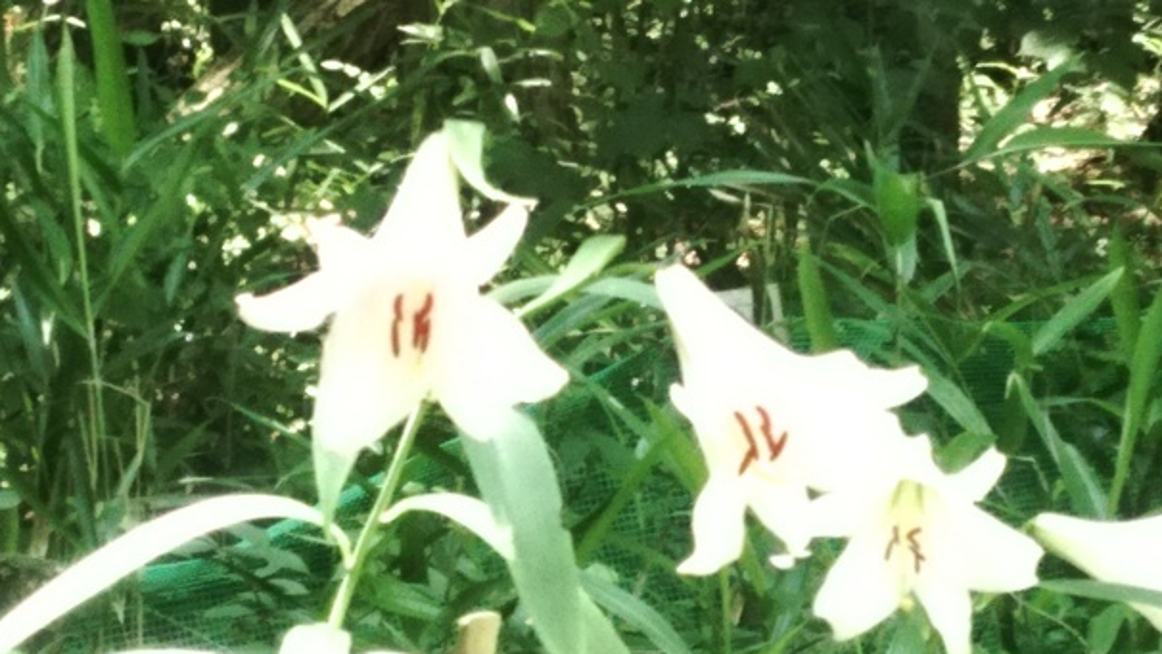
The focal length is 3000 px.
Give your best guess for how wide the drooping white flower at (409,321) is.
17 cm
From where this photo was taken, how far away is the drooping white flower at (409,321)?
134 cm
